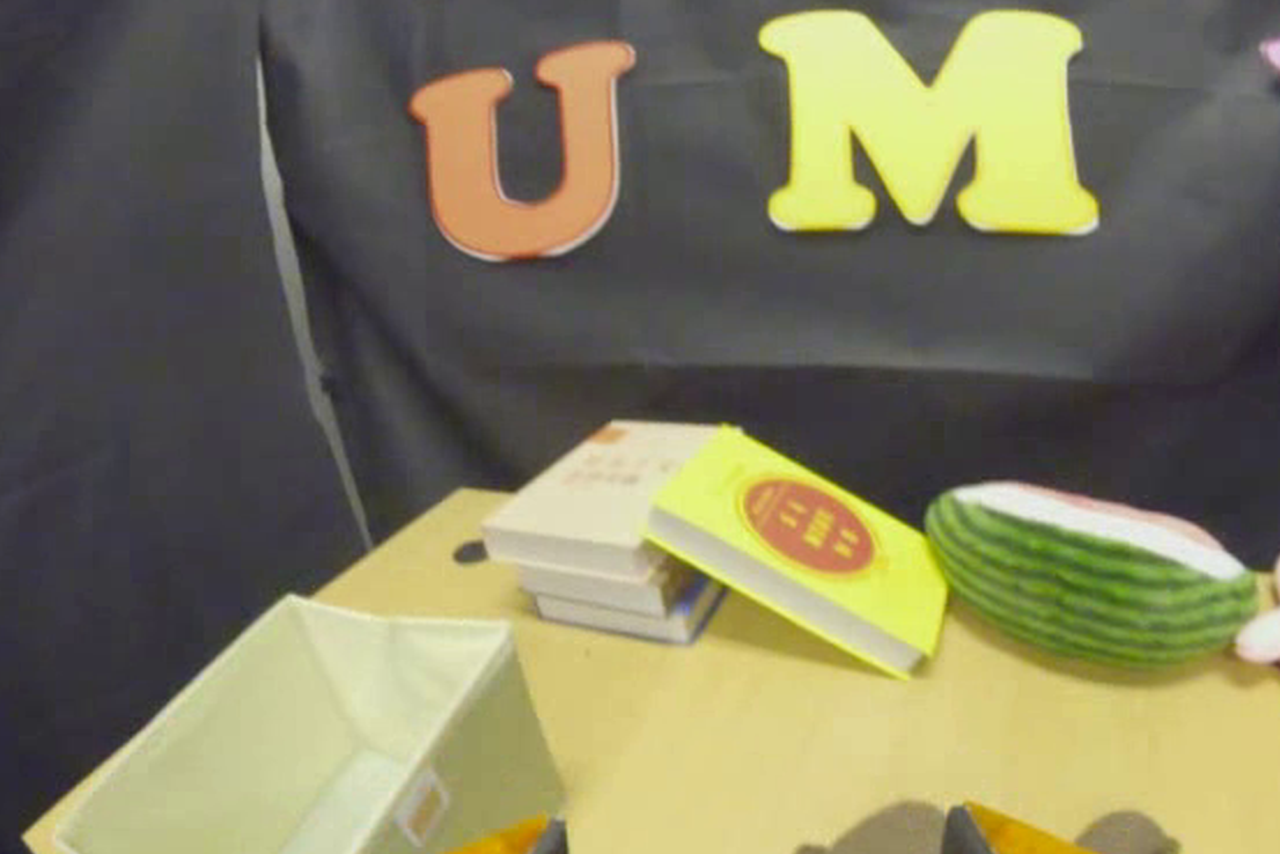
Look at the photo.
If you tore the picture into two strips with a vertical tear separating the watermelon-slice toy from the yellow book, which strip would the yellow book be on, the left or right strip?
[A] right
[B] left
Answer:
[B]
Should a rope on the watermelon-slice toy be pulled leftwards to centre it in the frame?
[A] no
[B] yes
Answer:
[B]
